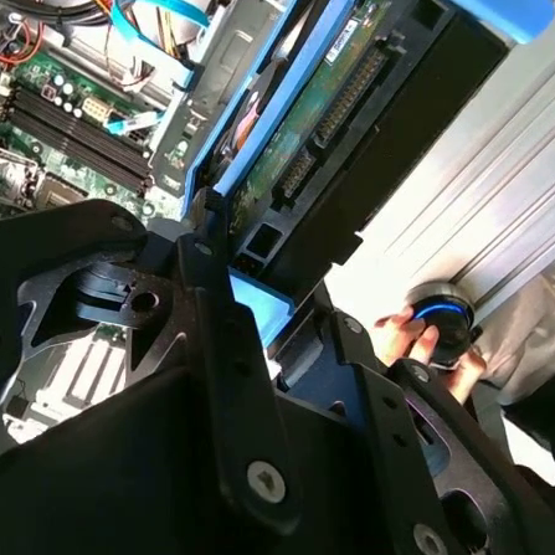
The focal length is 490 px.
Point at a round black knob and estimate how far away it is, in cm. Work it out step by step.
Position in the image: (442, 318)
Edge pixels: (431, 282), (461, 355)
Span in pixels = √((461 − 431)² + (355 − 282)²) = 79 px
True span ≈ 7.5 cm
Depth = focal length × true span / span in pixels = 490 × 7.5 / 79 = 46.5 cm
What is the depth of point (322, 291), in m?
0.146
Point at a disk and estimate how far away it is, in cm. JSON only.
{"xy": [313, 155], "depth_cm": 11.8}
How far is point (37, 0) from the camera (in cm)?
33.8
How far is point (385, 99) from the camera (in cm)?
10.6
